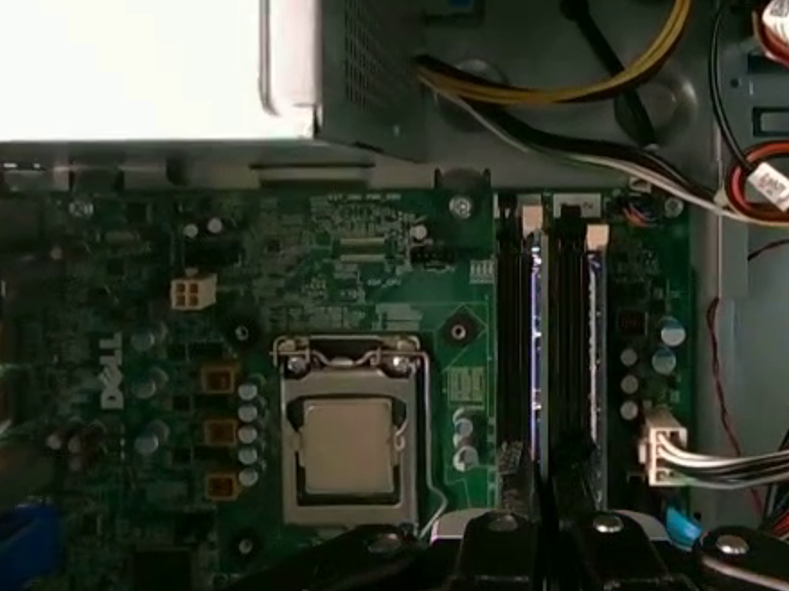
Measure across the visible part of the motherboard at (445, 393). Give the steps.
Physical span: about 23.3 cm
Endpoints: (21, 407), (691, 386)
Span in the image = sqrt((691 - 21)^2 + (407 - 386)^2) = 670 px
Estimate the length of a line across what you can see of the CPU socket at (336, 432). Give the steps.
Physical span: about 4.6 cm
Endpoints: (283, 432), (419, 432)
Span in the image = 419 - 283 = 136 px
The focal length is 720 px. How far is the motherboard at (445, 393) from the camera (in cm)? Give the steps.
Depth = focal length * physical span / span in the image = 720 * 23.3 / 670 = 25.0 cm
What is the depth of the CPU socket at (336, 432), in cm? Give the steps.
Depth = focal length * physical span / span in the image = 720 * 4.6 / 136 = 24.4 cm
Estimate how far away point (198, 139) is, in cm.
10.4
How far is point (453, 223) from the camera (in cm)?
24.7
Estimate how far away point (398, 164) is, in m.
0.25
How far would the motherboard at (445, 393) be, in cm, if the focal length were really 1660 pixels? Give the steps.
Depth = focal length * physical span / span in the image = 1660 * 23.3 / 670 = 57.7 cm
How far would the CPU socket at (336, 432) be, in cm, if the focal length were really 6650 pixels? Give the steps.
Depth = focal length * physical span / span in the image = 6650 * 4.6 / 136 = 224.9 cm
